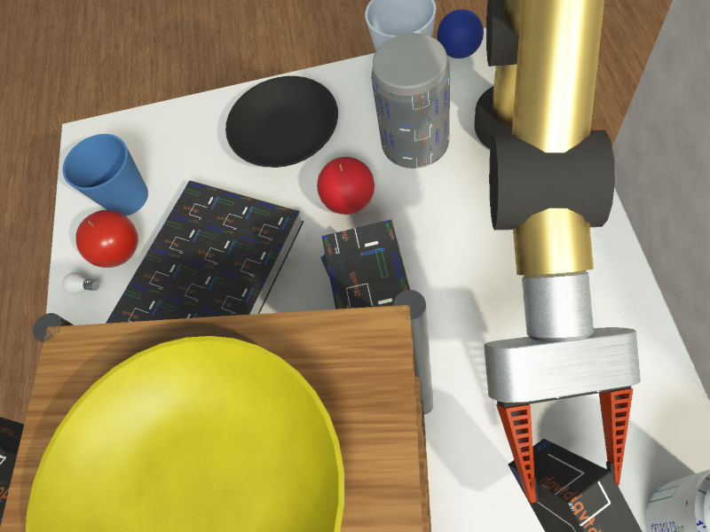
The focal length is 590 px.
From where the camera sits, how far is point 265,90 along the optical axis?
32.20 inches

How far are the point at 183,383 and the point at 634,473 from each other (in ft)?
1.465

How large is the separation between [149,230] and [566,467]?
0.575m

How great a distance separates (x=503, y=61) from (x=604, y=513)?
0.441m

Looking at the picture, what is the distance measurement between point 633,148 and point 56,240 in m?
0.986

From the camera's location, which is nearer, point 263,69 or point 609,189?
point 609,189

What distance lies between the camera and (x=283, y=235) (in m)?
0.707

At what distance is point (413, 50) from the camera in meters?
0.643

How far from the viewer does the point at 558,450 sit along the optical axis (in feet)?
1.519

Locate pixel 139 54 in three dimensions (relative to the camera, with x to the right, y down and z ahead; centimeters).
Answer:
(-73.3, -72.1, 199.8)

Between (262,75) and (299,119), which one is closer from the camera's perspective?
(299,119)

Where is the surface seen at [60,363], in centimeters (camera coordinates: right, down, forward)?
(-19.4, 6.4, 38.7)

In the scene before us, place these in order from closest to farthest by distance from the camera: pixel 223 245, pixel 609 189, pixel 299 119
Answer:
pixel 609 189 → pixel 223 245 → pixel 299 119

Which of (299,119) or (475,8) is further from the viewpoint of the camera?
(475,8)

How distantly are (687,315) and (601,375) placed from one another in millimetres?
713

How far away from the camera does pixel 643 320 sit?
2.061 ft

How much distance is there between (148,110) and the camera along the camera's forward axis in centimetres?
86.2

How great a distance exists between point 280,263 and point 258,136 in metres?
0.204

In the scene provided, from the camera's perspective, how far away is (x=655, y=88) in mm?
971

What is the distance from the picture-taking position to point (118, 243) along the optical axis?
704mm

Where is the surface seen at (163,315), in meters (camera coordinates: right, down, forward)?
(-0.222, 0.057, 0.681)

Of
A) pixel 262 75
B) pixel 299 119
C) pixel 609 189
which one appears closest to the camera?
pixel 609 189

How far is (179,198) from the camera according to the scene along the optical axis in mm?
753
